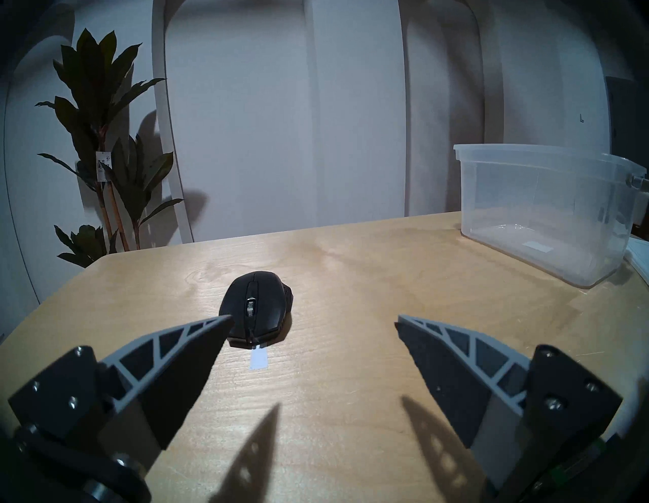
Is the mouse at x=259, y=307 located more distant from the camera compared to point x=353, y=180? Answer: no
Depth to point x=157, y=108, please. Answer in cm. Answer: 104.7 cm from the camera.
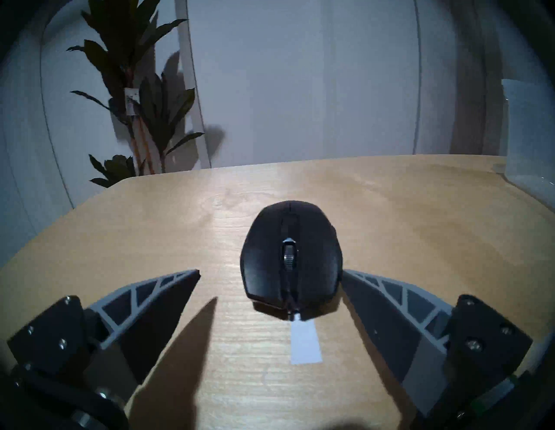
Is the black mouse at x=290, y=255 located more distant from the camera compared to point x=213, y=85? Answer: no
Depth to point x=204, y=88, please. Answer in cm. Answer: 121.7 cm from the camera.
